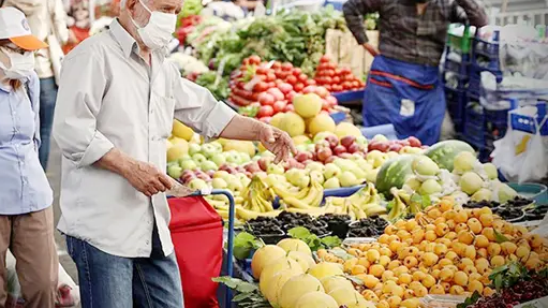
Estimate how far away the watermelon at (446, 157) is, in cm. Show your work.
Edge pixels: (424, 154), (475, 152)
Real size ≈ 33.7 cm
Apparent size = √((475 - 424)² + (154 - 152)²) = 51 px
Focal length ≈ 1050 px
Depth = focal length · real size / apparent size = 1050 · 33.7 / 51 = 693.8 cm
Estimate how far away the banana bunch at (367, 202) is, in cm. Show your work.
Edge pixels: (367, 183), (381, 213)
Real size ≈ 20.4 cm
Apparent size = √((381 - 367)² + (213 - 183)²) = 33 px
Depth = focal length · real size / apparent size = 1050 · 20.4 / 33 = 649.1 cm
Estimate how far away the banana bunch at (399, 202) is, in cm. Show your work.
Edge pixels: (395, 188), (390, 220)
Real size ≈ 19.1 cm
Apparent size = √((395 - 390)² + (220 - 188)²) = 32 px
Depth = focal length · real size / apparent size = 1050 · 19.1 / 32 = 626.7 cm
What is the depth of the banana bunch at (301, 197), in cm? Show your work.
Edge pixels: (276, 195), (323, 189)
Real size ≈ 30.1 cm
Apparent size = √((323 - 276)² + (195 - 189)²) = 47 px
Depth = focal length · real size / apparent size = 1050 · 30.1 / 47 = 672.4 cm
